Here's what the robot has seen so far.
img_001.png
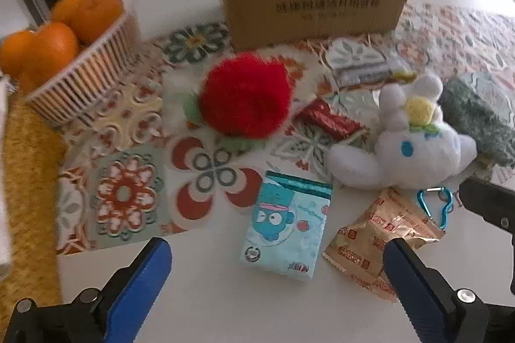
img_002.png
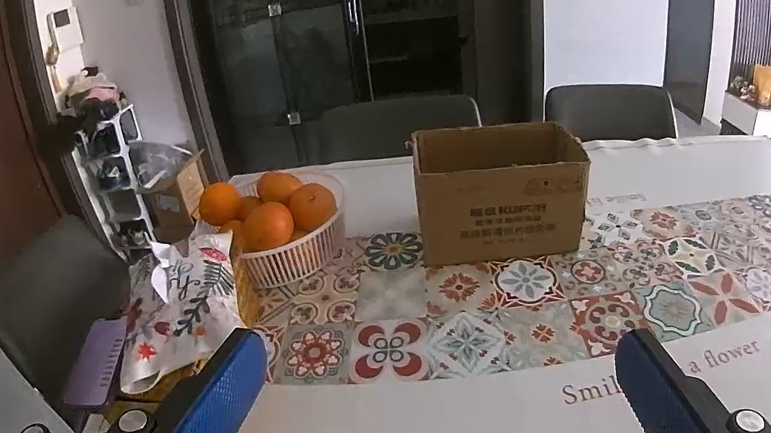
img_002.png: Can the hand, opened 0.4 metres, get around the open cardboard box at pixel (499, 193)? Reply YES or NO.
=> YES
